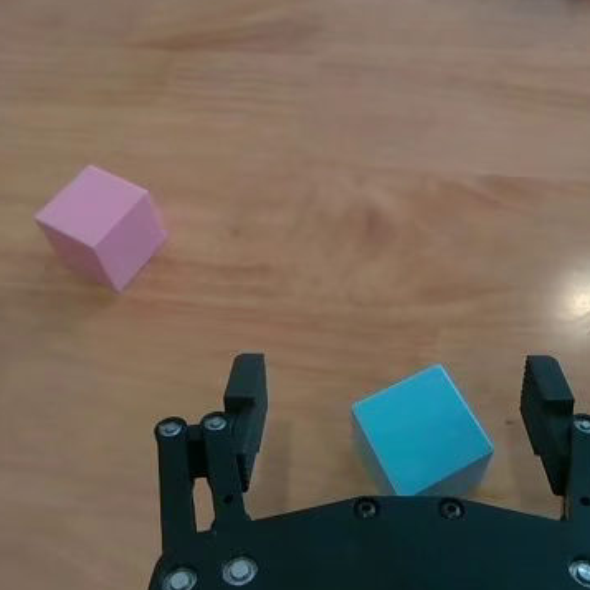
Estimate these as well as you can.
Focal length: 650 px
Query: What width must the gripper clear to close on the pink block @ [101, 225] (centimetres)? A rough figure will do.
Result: Around 4 centimetres
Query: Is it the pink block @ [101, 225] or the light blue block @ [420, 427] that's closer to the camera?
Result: The light blue block
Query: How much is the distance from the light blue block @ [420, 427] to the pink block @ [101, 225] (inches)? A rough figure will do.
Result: Around 5 inches
